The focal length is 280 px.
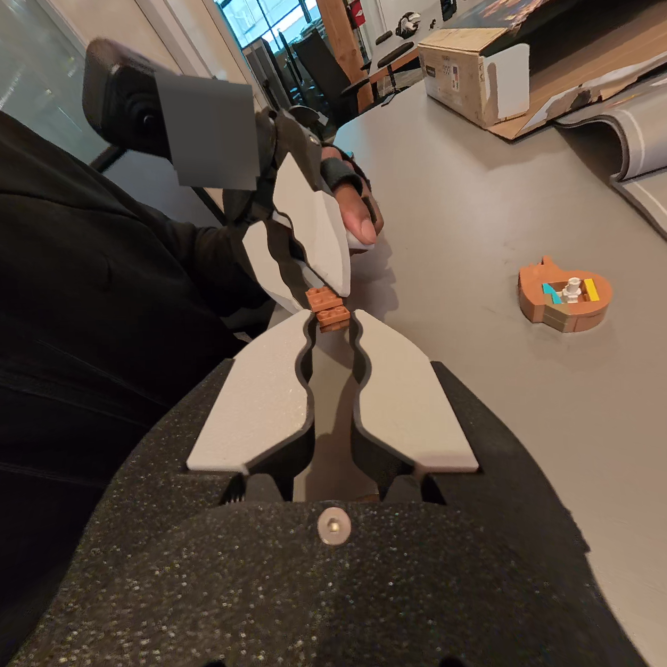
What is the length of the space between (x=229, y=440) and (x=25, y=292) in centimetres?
21.4

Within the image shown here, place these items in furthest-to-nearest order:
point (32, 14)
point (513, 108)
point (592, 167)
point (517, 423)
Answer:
point (32, 14), point (513, 108), point (592, 167), point (517, 423)

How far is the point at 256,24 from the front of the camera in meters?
4.001

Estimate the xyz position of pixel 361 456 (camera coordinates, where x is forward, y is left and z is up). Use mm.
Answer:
(74, -7, -33)

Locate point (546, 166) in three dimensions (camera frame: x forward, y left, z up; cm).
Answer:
(25.1, -19.1, 15.0)

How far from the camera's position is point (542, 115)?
0.889ft

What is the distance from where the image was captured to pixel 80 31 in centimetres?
199.8

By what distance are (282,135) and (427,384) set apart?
0.559 feet

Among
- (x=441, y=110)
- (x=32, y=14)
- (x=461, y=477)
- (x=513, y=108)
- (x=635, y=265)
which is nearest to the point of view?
(x=461, y=477)

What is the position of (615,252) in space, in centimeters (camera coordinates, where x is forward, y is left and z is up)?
(17.3, -17.4, 5.0)

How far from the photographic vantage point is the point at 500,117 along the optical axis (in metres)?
0.324

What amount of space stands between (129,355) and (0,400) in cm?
6.9

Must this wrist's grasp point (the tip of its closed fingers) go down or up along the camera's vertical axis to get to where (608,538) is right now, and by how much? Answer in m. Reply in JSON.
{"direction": "down", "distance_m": 0.087}

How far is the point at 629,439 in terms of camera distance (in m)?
0.119

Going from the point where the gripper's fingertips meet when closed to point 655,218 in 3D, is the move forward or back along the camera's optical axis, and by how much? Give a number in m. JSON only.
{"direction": "forward", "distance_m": 0.024}

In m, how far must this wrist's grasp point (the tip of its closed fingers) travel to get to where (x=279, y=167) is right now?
0.100

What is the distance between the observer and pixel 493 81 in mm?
303

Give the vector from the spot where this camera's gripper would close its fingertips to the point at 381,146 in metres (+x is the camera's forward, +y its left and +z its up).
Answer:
(0.334, -0.083, 0.310)

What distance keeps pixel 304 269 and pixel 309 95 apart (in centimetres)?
307.8

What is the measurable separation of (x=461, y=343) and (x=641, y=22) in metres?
0.477

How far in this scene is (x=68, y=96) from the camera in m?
2.206

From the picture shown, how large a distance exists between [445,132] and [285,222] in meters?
0.343

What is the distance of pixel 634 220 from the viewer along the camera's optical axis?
0.180 meters

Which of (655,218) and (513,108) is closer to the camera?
(655,218)

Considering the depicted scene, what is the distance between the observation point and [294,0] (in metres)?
3.883

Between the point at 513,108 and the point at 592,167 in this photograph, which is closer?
the point at 592,167

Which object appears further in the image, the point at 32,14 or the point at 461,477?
the point at 32,14
